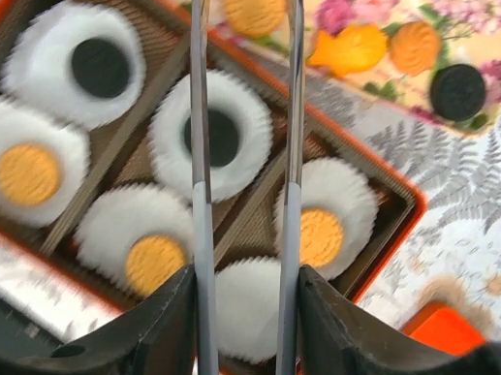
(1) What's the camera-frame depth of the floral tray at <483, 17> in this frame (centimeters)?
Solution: 34.6 centimeters
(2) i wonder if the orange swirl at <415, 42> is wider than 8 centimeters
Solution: No
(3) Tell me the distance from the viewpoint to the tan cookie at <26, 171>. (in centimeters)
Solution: 32.1 centimeters
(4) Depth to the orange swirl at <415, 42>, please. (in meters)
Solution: 0.332 meters
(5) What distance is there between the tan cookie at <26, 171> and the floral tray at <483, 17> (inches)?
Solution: 15.4 inches
